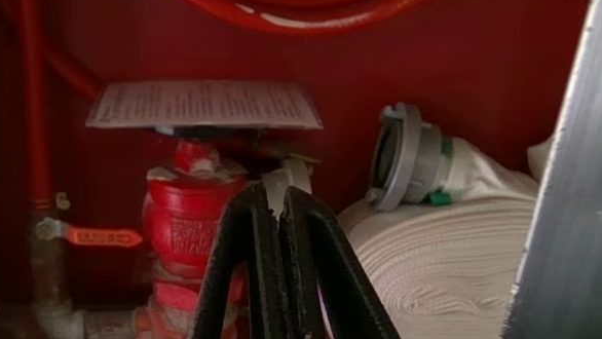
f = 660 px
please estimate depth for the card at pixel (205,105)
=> Estimated at 59.1 centimetres.
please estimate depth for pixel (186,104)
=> Estimated at 59.4 centimetres.
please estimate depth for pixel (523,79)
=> Estimated at 72.6 centimetres.
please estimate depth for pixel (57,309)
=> Estimated at 65.8 centimetres.
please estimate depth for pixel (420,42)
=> Estimated at 69.7 centimetres.
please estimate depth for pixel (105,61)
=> Estimated at 65.9 centimetres.
